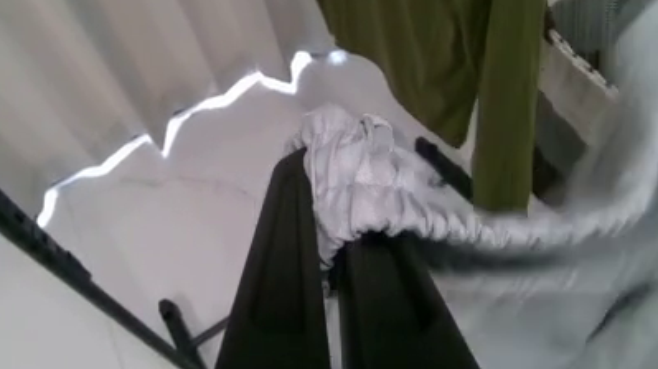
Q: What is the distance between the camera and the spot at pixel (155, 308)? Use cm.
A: about 119.9 cm
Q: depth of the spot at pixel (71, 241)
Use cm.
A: about 133.8 cm
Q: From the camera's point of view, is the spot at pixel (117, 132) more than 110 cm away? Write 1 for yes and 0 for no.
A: 1
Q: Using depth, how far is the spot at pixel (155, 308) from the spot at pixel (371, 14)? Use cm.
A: about 81.2 cm
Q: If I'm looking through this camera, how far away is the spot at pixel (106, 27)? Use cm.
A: about 118.9 cm
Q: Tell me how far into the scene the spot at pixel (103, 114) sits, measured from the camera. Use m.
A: about 1.347 m
